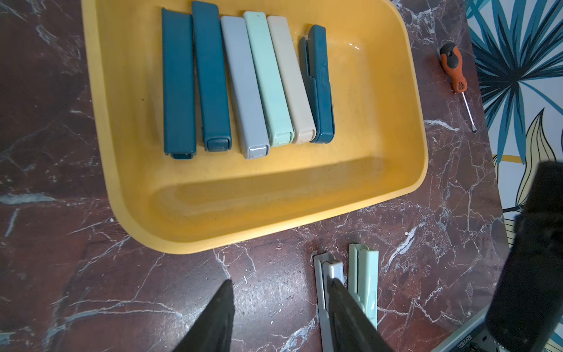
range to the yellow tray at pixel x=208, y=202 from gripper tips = 5.8 in
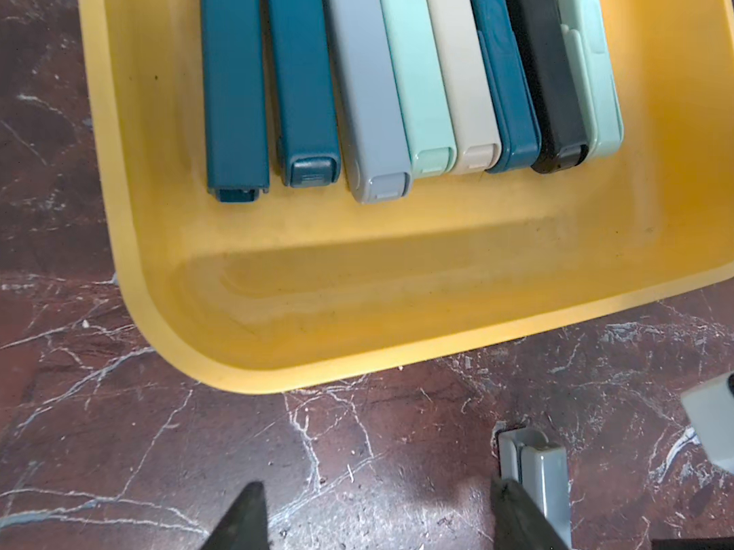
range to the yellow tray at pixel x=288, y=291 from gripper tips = 6.0 in
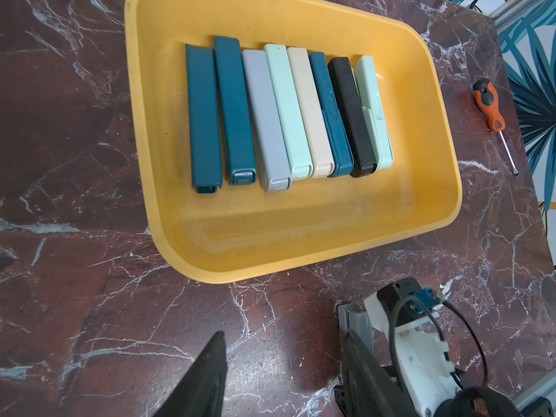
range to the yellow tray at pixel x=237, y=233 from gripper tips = 6.4 in
